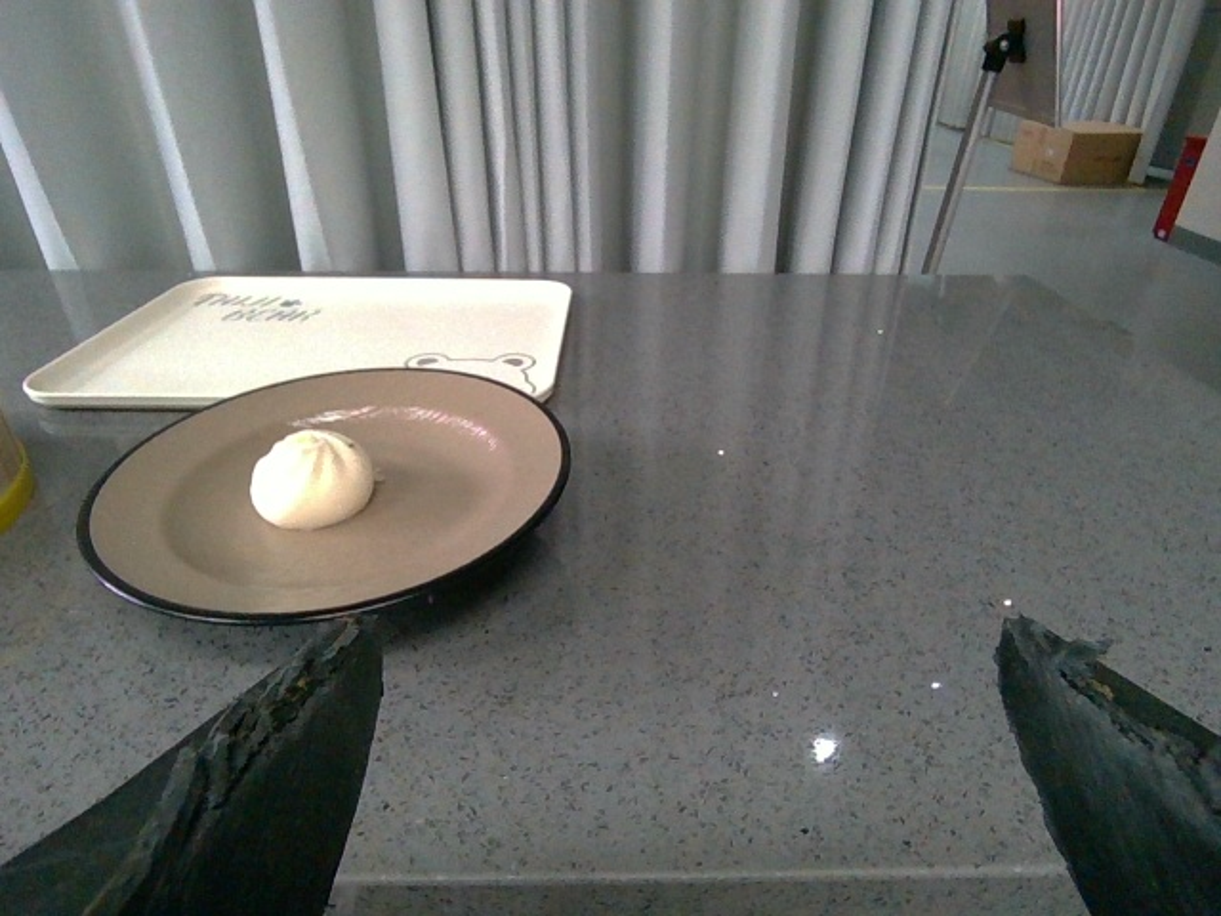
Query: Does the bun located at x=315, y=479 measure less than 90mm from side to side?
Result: Yes
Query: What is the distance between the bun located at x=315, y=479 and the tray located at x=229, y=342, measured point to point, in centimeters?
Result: Roughly 34.5cm
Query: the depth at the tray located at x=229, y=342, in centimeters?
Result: Roughly 63.1cm
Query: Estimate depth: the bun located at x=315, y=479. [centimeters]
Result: Roughly 35.8cm
